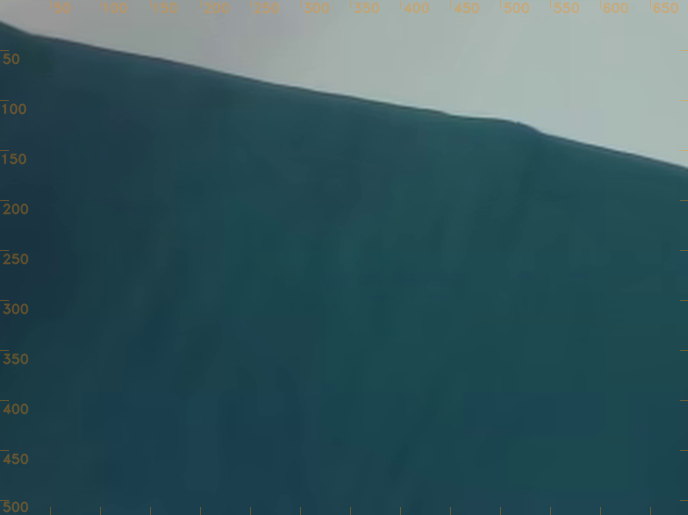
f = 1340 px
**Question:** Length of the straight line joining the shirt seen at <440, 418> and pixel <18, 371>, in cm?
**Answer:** 12.2 cm.

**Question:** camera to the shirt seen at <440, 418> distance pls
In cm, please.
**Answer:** 38.0 cm.

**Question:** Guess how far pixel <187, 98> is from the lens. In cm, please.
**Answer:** 47.4 cm.

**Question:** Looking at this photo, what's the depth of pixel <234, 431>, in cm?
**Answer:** 38.2 cm.

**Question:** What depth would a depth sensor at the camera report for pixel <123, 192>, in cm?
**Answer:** 44.6 cm.

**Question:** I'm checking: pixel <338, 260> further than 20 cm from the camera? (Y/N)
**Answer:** Y.

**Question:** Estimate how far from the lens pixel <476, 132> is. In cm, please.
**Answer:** 45.6 cm.

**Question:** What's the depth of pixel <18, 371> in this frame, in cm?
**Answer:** 40.0 cm.

